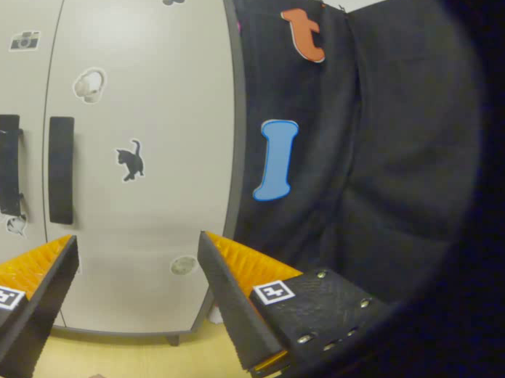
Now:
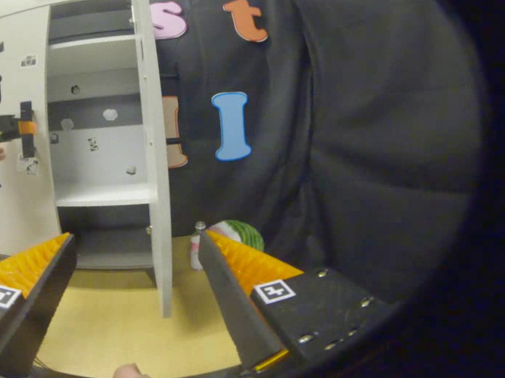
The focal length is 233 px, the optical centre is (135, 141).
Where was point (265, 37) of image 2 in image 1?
[322, 58]
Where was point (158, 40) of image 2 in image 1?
hidden
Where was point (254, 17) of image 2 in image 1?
[313, 32]
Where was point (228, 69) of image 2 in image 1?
[282, 91]
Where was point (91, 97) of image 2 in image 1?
hidden
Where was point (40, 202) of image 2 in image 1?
hidden
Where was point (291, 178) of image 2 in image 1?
[320, 220]
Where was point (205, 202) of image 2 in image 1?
hidden
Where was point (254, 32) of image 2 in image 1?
[312, 50]
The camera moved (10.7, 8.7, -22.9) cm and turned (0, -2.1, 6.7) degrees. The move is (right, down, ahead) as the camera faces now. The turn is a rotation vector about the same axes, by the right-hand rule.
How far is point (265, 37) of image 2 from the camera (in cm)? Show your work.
Match in image 1: (322, 58)
Lens distortion: too large to triangulate
Depth ≈ 82.5 cm
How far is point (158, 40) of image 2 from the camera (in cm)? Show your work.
Match in image 1: hidden, so can't triangulate
Depth ≈ 89.9 cm
